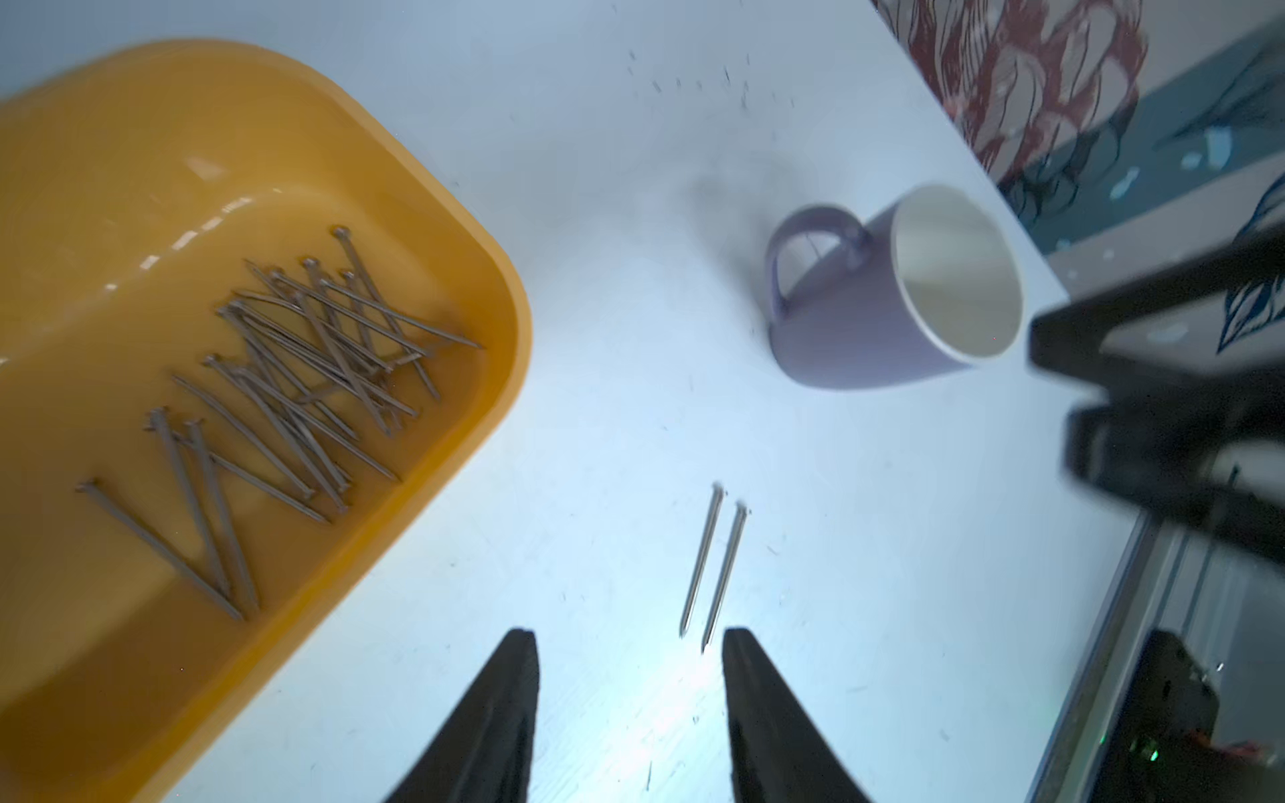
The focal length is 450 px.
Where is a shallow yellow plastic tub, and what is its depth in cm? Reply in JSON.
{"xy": [189, 157], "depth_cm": 17.3}
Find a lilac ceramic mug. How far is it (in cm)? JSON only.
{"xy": [903, 308], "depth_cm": 18.6}
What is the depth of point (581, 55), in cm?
28.2
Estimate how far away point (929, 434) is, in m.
0.319
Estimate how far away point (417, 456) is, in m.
0.205
